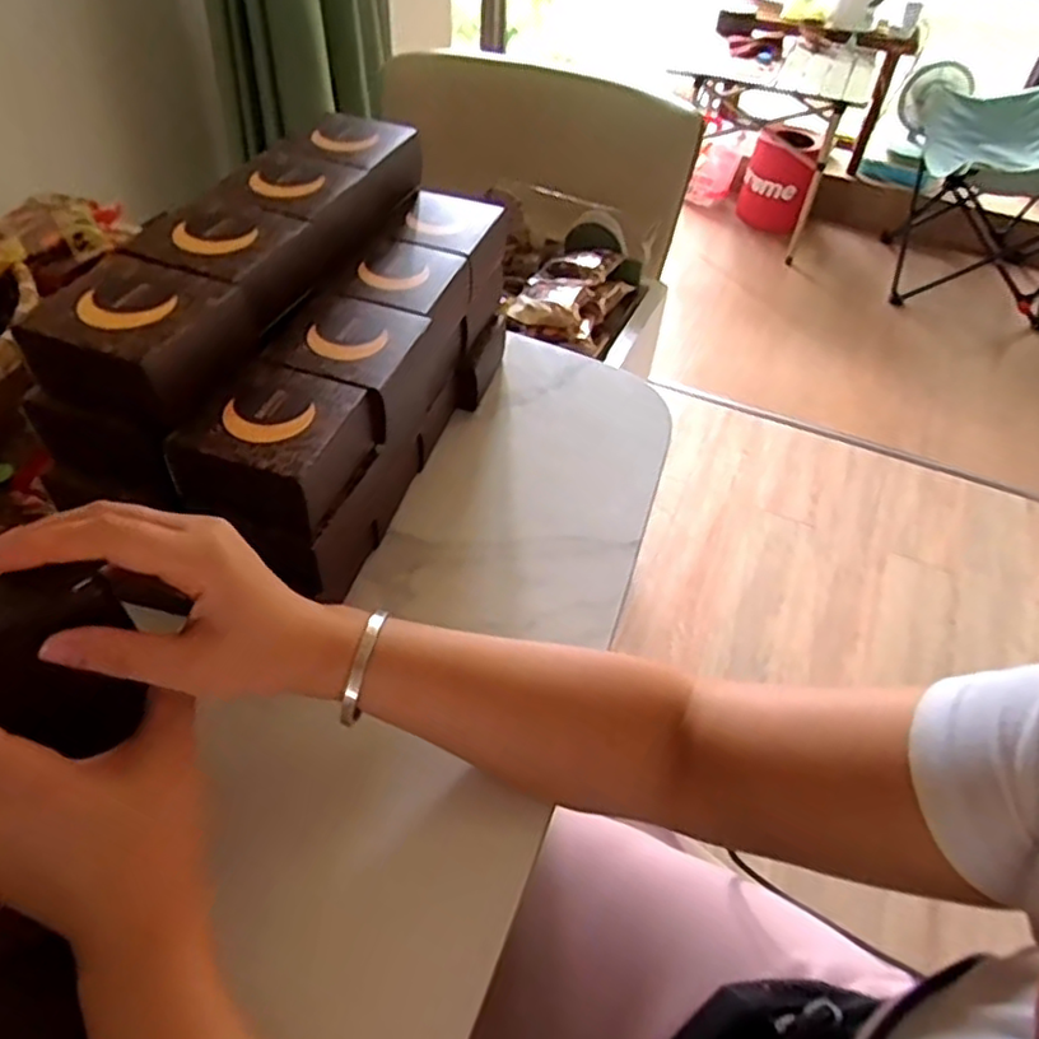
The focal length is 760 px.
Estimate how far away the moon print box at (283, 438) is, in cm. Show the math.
Edges: (175, 432), (354, 479)
Actual size ≈ 11.2 cm
Size in the image = sqrt((354 - 175)^2 + (479 - 432)^2) = 185 px
Distance from the camera = focal length * actual size / size in the image = 760 * 11.2 / 185 = 46.0 cm
